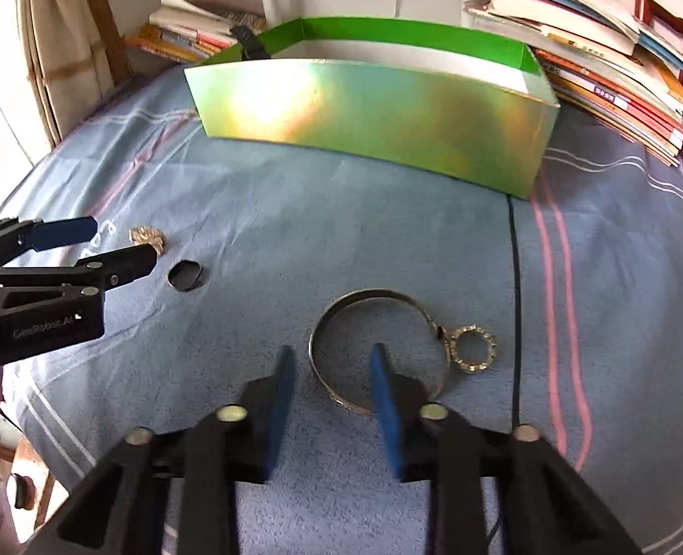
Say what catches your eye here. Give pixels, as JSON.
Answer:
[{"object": "silver bangle", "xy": [368, 295]}, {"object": "small sparkly ring", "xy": [475, 349]}]

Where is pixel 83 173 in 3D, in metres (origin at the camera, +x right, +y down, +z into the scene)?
(-0.309, -0.124, 0.265)

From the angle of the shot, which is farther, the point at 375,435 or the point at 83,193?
the point at 83,193

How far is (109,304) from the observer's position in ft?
0.516

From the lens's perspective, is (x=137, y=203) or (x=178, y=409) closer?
(x=178, y=409)

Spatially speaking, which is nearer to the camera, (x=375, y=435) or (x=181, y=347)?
(x=375, y=435)

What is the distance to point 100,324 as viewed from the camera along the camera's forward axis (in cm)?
9.2

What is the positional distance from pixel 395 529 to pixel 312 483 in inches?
1.48

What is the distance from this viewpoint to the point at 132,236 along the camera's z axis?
16.4 centimetres

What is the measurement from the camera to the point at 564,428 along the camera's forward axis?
10.1 cm

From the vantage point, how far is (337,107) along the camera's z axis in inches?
7.23

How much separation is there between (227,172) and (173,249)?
0.077 metres

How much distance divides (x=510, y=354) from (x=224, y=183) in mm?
212

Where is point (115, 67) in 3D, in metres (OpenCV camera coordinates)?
(-0.449, -0.421, 0.394)

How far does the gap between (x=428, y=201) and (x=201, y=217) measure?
14.8 cm

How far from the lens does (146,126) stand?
0.996ft

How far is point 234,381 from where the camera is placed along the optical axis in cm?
13.0

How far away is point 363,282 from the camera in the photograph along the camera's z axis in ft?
0.510
